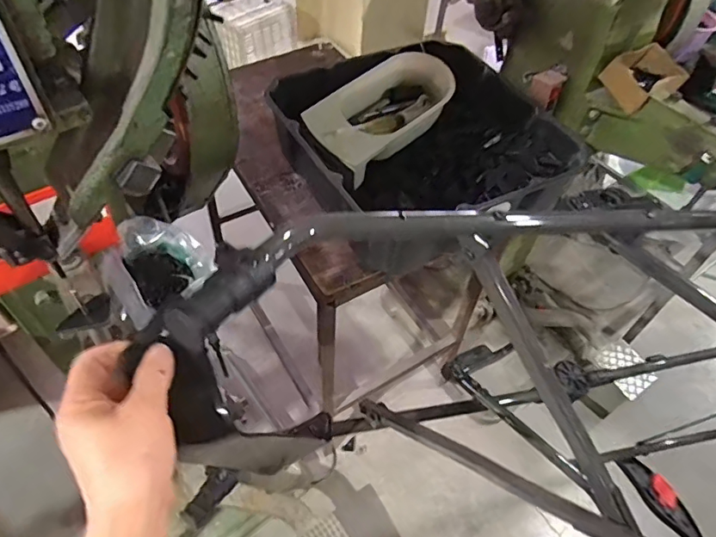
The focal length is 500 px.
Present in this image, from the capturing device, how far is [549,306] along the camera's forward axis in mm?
1543

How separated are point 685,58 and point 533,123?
50.5 centimetres

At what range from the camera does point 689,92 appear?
1.100 metres

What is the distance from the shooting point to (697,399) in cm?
155.7

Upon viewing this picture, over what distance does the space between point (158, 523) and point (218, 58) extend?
1.843 feet

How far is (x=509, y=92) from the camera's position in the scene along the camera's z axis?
3.235 ft

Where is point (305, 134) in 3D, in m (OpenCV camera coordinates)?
(-0.092, -0.232, 0.874)

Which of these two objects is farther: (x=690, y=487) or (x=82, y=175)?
(x=690, y=487)

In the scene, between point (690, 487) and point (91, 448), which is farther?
point (690, 487)

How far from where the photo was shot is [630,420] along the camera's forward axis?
162.5 cm

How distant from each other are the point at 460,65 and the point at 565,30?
0.198 metres

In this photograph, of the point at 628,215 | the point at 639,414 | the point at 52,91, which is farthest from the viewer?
the point at 639,414

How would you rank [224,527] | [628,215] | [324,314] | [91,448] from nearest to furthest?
[91,448], [628,215], [324,314], [224,527]

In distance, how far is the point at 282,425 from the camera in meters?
1.380

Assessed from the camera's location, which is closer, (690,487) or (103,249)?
(103,249)

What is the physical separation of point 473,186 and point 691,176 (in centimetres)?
42.6

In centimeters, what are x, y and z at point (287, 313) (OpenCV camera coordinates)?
(-23.6, 15.0, 168.0)

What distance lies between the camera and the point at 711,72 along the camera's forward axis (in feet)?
3.466

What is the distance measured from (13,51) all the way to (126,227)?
16.26 inches

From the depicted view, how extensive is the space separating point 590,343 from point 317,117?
1121 mm

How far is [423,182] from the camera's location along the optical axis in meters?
0.850

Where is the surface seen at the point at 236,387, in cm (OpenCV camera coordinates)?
(-32.4, 31.7, 134.0)

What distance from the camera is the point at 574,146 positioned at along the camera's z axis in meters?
0.894
